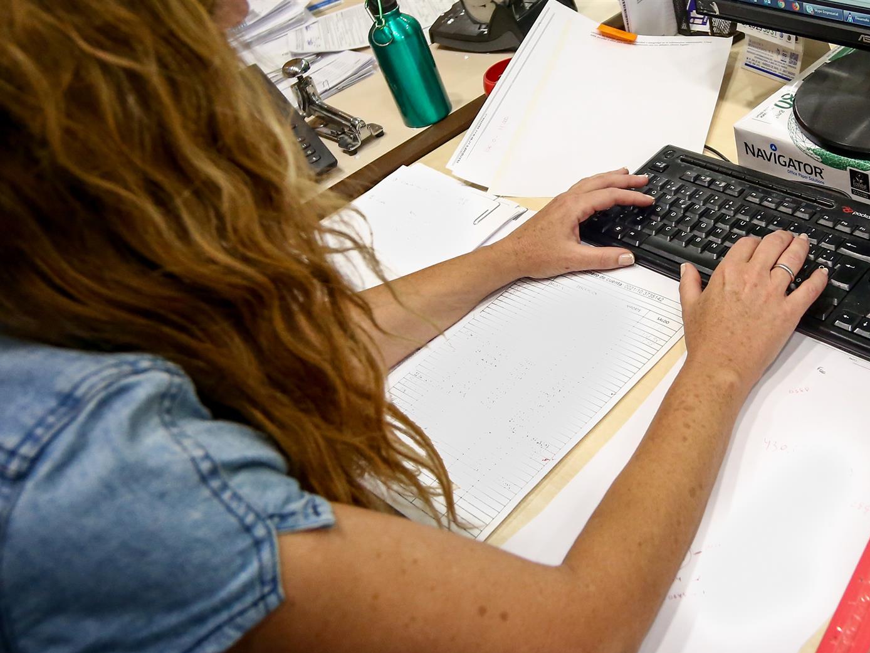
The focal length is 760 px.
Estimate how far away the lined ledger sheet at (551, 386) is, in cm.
74.0
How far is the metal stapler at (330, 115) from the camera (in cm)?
122.5
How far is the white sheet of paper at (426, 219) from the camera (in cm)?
100.3
